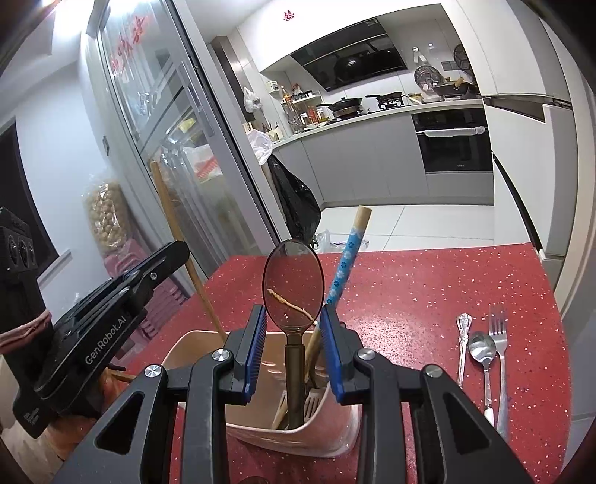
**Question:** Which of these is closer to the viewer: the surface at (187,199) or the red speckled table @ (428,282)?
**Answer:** the red speckled table @ (428,282)

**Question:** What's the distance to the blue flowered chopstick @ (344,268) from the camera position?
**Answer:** 13.3cm

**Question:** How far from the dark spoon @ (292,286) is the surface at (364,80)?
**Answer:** 230.5cm

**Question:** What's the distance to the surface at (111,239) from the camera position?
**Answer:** 108.2cm

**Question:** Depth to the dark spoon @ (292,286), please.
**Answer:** 12.1cm

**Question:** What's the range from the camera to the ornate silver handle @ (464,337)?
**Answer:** 20.1cm

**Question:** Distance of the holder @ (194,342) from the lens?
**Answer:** 20.6cm

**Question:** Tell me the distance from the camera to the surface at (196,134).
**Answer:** 55.7cm

